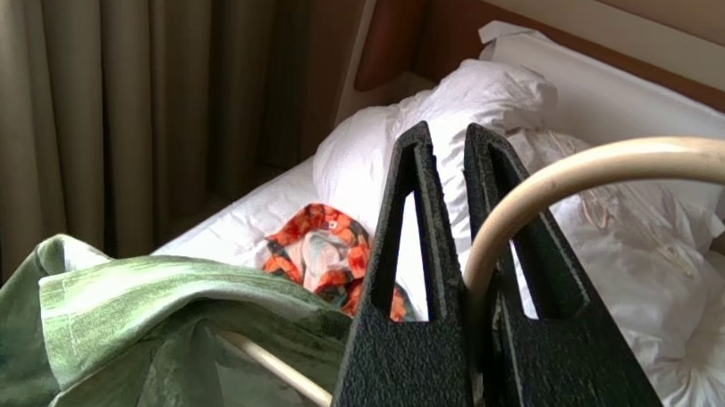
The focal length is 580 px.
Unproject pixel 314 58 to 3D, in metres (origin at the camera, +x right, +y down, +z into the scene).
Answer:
(-0.182, -0.555, 2.176)

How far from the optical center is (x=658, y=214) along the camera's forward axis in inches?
48.09

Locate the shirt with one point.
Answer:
(129, 314)

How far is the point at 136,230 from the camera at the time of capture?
6.293ft

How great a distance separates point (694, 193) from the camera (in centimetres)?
137.1

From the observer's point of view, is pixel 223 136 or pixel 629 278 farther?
pixel 223 136

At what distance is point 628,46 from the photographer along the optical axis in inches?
56.74

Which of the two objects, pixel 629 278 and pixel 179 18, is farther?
pixel 179 18

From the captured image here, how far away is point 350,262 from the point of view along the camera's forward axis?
1.109 metres

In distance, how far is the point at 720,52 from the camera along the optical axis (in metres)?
1.354

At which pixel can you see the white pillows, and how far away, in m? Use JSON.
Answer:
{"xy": [697, 118], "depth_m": 1.287}

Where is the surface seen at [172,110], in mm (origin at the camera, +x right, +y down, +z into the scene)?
(-620, -310, 1923)

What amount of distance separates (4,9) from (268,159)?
44.53 inches

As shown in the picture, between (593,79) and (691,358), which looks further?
(593,79)

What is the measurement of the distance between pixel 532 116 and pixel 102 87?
1231 millimetres

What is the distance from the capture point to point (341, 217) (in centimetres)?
122.1

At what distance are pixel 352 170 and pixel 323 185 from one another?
0.102 meters

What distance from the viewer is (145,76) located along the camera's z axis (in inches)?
67.76

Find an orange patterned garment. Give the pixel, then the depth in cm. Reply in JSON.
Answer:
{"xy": [316, 256], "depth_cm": 118.6}

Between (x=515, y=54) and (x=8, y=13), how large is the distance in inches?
48.40
